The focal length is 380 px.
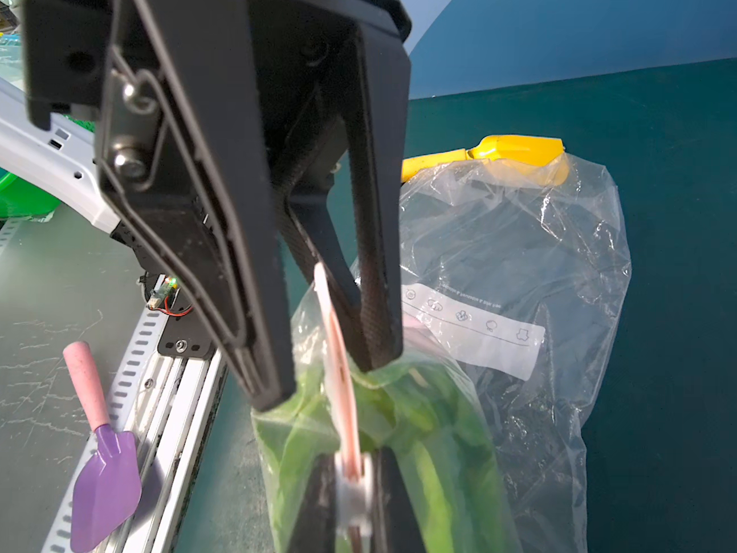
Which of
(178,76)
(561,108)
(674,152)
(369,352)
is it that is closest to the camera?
(178,76)

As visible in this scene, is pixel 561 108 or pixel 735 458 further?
pixel 561 108

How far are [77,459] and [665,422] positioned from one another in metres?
0.542

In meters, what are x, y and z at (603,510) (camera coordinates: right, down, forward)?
(0.165, 0.154, 0.293)

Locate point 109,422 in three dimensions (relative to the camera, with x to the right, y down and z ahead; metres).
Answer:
(-0.282, 0.147, 0.399)

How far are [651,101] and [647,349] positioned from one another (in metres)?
0.293

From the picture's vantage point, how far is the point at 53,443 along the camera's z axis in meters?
0.405

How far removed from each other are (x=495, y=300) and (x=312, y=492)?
1.081 feet

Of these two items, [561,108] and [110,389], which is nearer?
[110,389]

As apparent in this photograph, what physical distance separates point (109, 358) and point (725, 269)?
24.96 inches

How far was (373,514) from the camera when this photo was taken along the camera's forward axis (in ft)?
0.265

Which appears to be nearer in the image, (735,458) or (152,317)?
(735,458)

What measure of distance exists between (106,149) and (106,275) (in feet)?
1.703

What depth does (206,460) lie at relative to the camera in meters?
0.369

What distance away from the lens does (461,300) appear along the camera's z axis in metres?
0.386

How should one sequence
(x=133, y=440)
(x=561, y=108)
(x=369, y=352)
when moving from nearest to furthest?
(x=369, y=352) < (x=133, y=440) < (x=561, y=108)

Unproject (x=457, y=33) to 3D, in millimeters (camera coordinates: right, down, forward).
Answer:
(114, -296, 500)

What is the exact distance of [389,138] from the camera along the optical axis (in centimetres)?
10.2

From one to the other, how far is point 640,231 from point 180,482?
1.620 ft

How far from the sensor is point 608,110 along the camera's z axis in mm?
472

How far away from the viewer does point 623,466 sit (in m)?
0.303

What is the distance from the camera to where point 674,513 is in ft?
0.936

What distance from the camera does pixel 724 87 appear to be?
1.483 feet
